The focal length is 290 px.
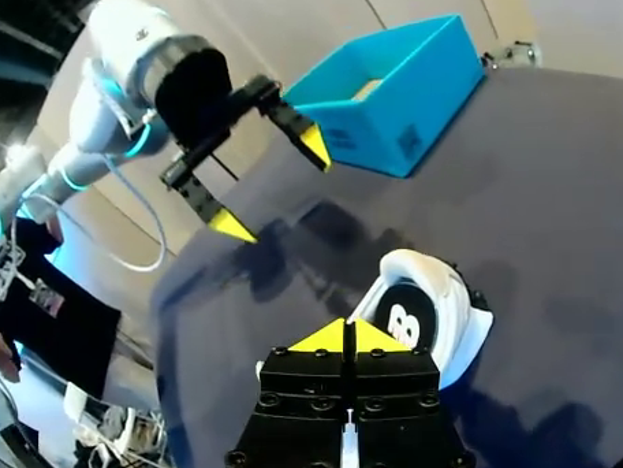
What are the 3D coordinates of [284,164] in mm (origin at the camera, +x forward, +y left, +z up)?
(718, 70, 174)

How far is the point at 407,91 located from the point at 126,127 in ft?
1.170

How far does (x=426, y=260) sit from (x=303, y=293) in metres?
0.246

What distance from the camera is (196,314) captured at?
576mm

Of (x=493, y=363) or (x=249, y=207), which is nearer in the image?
(x=493, y=363)

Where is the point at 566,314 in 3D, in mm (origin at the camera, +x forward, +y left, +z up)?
(172, -219, -77)

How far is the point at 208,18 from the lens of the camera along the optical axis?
1.285 meters

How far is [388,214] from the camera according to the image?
39.0 cm

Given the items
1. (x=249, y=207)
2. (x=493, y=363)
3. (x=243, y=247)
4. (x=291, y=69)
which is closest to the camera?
(x=493, y=363)

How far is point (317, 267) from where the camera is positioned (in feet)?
1.380

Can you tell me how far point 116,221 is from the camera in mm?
1668

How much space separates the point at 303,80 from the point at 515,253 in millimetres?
609

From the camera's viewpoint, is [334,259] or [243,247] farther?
[243,247]

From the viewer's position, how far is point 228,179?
5.365 ft

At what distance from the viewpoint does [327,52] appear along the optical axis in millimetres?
1620

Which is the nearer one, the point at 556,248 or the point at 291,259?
the point at 556,248

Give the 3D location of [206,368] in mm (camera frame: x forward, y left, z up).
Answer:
(447, 190, -237)

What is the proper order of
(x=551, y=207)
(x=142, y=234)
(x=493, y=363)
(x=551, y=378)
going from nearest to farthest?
1. (x=551, y=378)
2. (x=493, y=363)
3. (x=551, y=207)
4. (x=142, y=234)

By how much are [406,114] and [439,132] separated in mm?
83

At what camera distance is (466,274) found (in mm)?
266

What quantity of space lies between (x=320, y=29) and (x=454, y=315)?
191.2cm

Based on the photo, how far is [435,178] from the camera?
1.213 ft

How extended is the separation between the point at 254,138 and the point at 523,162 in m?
1.564
